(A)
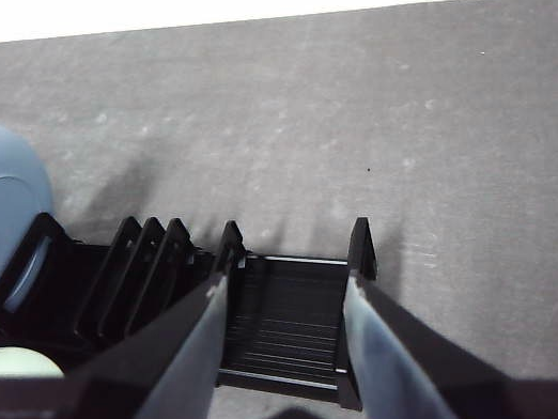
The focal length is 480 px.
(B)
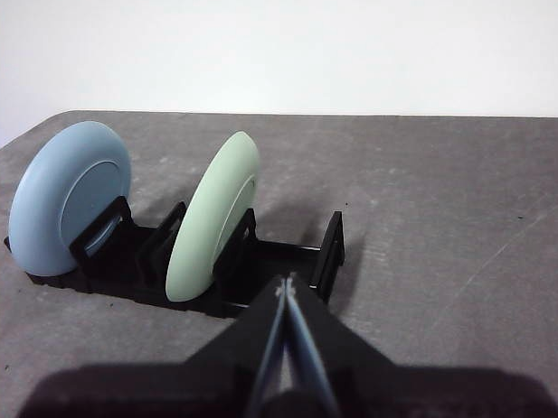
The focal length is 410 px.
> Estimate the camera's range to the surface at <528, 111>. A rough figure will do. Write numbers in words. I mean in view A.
nineteen inches
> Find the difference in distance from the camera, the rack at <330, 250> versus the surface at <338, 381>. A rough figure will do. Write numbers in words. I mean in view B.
fourteen inches
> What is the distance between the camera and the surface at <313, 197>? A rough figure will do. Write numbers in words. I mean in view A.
nineteen inches
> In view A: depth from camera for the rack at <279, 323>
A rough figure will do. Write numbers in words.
sixteen inches
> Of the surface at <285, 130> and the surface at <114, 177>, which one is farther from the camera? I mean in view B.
the surface at <285, 130>
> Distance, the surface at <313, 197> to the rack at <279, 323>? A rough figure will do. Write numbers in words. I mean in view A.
five inches
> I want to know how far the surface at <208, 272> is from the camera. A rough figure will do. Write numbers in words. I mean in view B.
sixteen inches
